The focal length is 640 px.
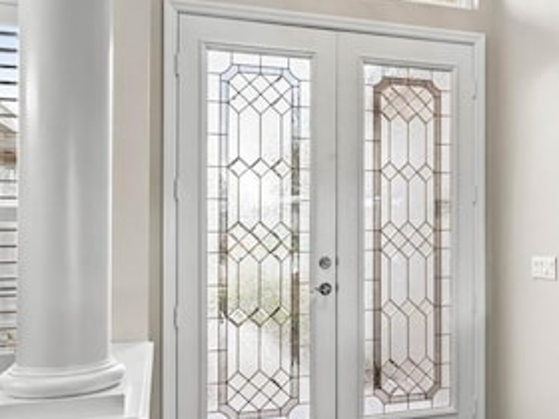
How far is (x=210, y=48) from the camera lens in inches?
133

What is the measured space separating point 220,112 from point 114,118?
69cm

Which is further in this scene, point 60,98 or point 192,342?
point 192,342

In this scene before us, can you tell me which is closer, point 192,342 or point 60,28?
point 60,28

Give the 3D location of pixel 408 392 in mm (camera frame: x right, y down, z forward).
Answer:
(734, 1037, 3537)

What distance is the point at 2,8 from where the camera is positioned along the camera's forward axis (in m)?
3.13

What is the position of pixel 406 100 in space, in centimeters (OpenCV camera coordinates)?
(72, -61, 359)

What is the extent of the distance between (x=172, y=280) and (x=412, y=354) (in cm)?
138

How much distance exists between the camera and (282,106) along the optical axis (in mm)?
3451

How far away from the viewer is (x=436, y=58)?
362 cm

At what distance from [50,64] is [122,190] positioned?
101 cm

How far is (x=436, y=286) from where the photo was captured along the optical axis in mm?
3601

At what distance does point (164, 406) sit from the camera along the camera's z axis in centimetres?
325

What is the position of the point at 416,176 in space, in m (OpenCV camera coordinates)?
(0.78, -0.18, 3.58)

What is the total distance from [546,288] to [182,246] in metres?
1.87

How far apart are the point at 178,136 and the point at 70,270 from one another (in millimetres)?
1577

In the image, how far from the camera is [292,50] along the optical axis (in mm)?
3444

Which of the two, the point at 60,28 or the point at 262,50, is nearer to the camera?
the point at 60,28

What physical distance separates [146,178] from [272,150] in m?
0.81

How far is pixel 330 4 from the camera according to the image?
11.6ft

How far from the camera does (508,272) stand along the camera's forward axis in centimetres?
354
